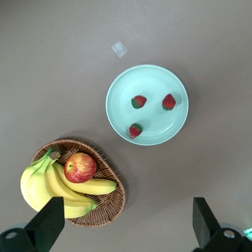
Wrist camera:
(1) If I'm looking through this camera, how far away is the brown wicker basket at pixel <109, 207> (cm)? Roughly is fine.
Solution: Around 62 cm.
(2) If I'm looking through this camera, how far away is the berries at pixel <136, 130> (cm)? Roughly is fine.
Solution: Around 53 cm.
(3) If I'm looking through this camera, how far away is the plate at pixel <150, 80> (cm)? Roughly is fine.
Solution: Around 52 cm.
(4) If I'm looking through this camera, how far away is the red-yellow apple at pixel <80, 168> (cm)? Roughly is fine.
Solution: Around 52 cm.
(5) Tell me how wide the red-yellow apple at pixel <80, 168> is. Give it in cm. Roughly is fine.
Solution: My estimate is 8 cm.
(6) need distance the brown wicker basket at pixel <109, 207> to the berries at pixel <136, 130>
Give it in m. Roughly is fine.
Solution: Roughly 0.25 m in a straight line.
